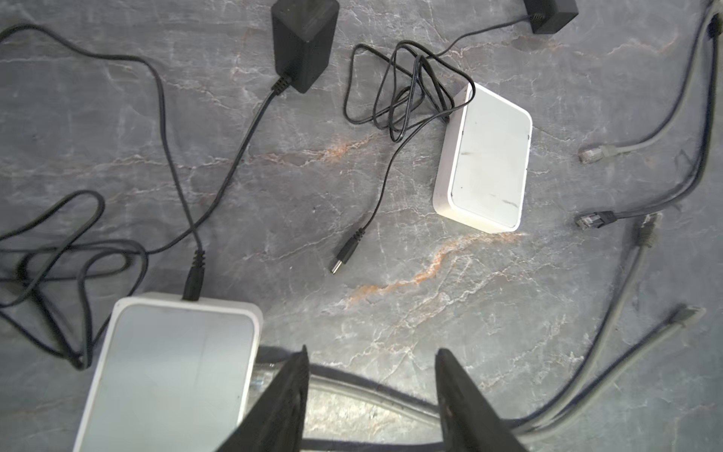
(1) Before grasping the white box at (478, 196), what lateral and vertical alignment move is needed in centimeters?
Solution: 9 right, then 2 up
(2) how do i move the hand so it points straight at the adapter at (302, 19), left/right and up/down
Give it in centimeters.
Solution: 3 left, then 12 up
(3) How far forward must the end effector still travel before its fingertips draw even with the adapter at (302, 19) in centimeters? Leave out the unit.
Solution: 11
(4) How far past the fingertips, in the pointing direction, is the white box at (478, 196) in centimeters? Leave out the unit.
Solution: 12
